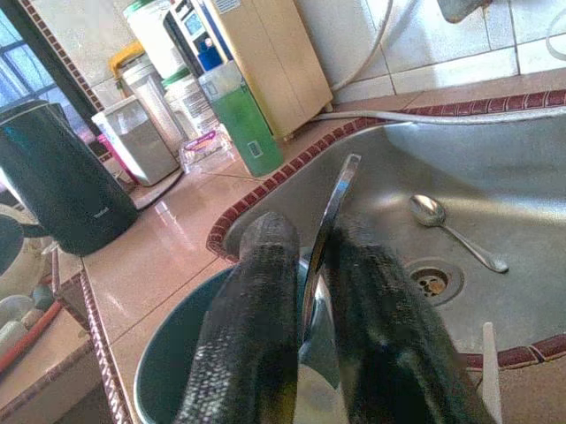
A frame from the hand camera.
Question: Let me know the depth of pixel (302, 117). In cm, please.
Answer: Looks like 62.0 centimeters.

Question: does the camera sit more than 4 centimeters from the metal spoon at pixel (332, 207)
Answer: Yes.

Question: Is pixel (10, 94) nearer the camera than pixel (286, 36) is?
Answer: No.

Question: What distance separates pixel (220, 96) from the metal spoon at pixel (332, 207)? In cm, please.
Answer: 46.7 centimeters

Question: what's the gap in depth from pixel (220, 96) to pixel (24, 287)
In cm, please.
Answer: Roughly 39.3 centimeters farther from the camera.

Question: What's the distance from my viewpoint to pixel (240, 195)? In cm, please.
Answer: Estimated at 54.1 centimeters.

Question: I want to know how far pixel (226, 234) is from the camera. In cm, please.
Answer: Depth: 47.5 centimeters.

